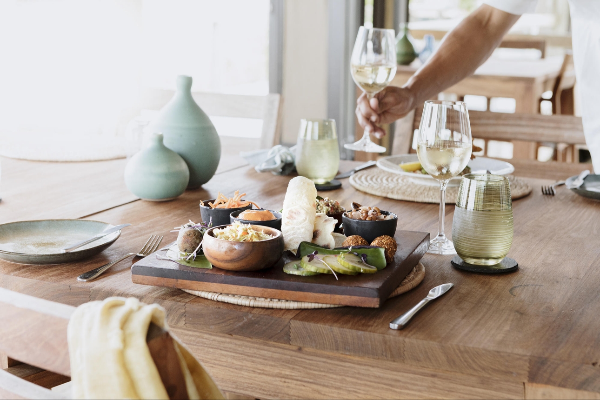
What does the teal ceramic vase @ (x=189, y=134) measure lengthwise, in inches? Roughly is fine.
8 inches

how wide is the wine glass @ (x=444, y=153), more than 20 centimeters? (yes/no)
No

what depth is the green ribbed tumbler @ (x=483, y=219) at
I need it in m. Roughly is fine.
1.25 meters

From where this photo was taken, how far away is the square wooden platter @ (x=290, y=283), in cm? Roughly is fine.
113 centimeters

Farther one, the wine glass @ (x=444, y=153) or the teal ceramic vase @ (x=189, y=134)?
The teal ceramic vase

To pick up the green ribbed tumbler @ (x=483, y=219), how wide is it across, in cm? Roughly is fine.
8 centimeters

